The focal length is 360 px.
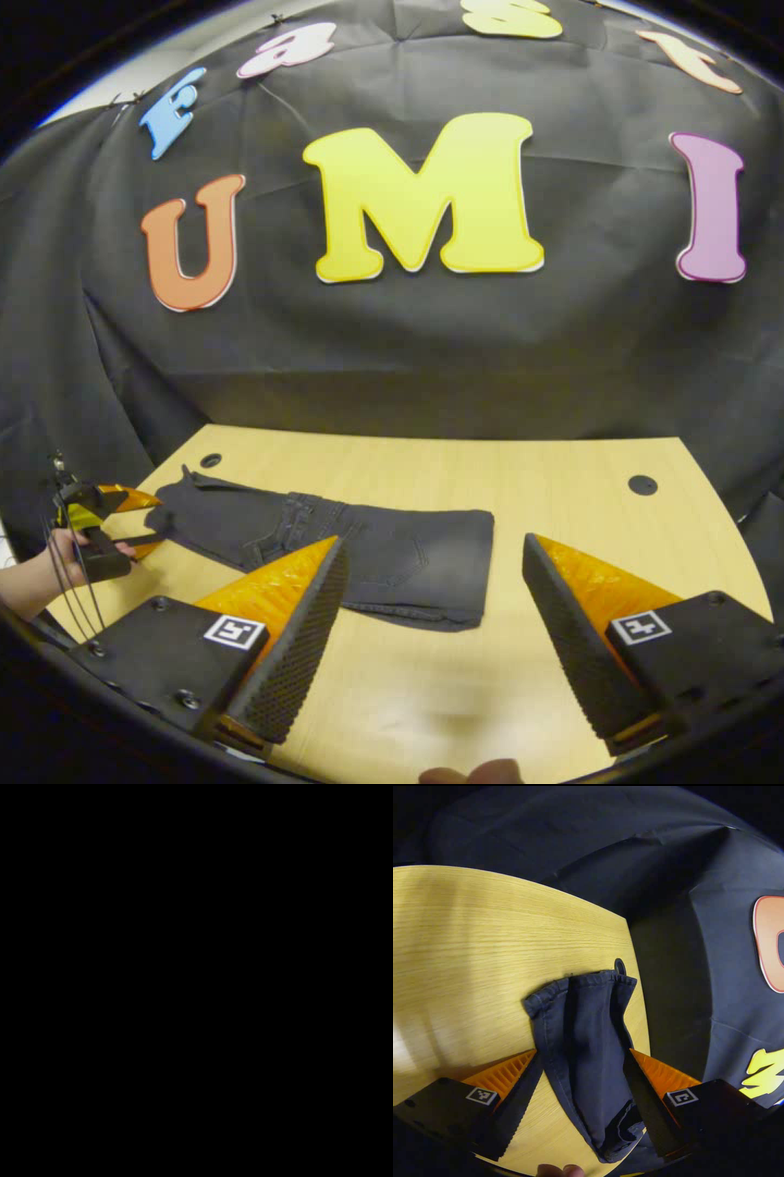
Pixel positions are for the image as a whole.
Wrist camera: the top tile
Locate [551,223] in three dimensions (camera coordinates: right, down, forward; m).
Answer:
(0.209, -0.266, 0.387)

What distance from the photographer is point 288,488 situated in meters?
0.597

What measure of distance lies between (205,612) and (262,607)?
0.068 ft

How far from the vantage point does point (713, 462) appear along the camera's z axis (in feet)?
1.610

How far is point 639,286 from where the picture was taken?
395 mm

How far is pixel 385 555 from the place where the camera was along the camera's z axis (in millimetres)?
405

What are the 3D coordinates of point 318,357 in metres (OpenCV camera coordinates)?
(-0.131, -0.068, 0.599)

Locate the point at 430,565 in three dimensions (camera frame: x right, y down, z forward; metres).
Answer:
(0.043, 0.245, 0.382)

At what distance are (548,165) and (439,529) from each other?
0.597 meters

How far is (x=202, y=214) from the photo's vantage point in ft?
1.618

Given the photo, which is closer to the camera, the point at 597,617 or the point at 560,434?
the point at 597,617

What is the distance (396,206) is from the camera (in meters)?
0.428

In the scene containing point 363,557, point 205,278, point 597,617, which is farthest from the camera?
point 205,278

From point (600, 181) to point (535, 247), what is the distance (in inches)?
6.28

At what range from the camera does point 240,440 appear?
77.0 cm

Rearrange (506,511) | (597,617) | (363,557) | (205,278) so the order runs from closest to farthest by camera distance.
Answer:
(597,617) < (363,557) < (506,511) < (205,278)

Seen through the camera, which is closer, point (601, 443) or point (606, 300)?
point (606, 300)

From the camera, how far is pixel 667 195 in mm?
303

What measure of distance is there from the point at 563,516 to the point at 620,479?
0.147 m

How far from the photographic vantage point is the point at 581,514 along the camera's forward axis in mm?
436

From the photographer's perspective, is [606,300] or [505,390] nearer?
[606,300]

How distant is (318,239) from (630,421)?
0.662 meters

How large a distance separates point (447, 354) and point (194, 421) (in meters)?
0.652
